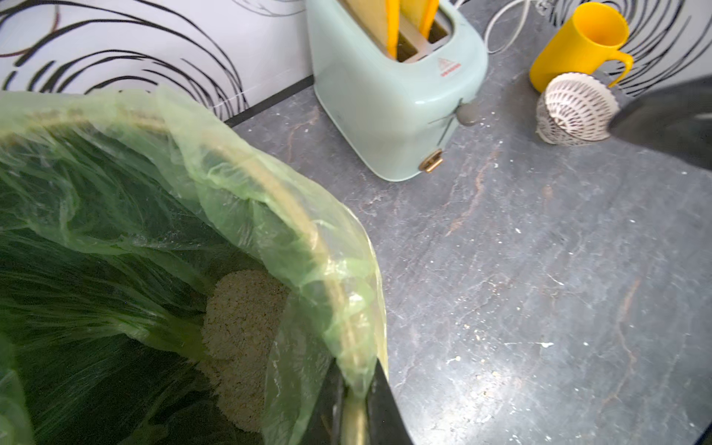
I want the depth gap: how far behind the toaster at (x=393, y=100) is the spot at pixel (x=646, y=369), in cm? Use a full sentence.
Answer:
The spot at pixel (x=646, y=369) is more remote from the camera than the toaster at (x=393, y=100) by 8.7 cm.
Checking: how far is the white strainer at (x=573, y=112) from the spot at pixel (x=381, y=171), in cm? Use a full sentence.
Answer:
The distance from the white strainer at (x=573, y=112) to the spot at pixel (x=381, y=171) is 34.6 cm.
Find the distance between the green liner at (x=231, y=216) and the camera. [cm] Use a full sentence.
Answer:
From the viewpoint of this photo, the green liner at (x=231, y=216) is 11.2 cm away.
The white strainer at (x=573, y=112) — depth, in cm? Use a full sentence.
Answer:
The white strainer at (x=573, y=112) appears at a camera distance of 41.3 cm.
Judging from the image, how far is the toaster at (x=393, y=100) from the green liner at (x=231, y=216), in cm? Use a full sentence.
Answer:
A string stretched from the toaster at (x=393, y=100) to the green liner at (x=231, y=216) would measure 20.1 cm.
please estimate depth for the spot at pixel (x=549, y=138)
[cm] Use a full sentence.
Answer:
The scene depth at the spot at pixel (x=549, y=138) is 39.1 cm.
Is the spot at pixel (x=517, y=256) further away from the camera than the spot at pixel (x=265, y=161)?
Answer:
Yes
